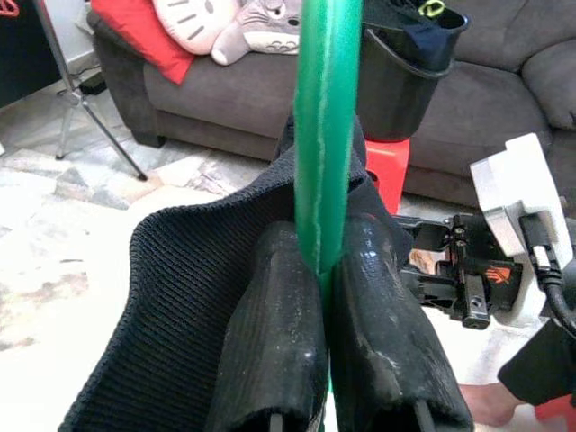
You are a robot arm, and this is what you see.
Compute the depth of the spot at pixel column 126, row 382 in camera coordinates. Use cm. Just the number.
7.3
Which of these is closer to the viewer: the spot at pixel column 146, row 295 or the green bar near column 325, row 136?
green bar near column 325, row 136
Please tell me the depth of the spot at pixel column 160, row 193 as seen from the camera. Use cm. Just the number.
125.4
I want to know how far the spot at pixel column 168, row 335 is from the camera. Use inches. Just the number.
3.2
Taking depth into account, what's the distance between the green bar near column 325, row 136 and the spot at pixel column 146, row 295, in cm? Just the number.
5.3
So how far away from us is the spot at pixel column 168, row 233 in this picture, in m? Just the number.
0.086
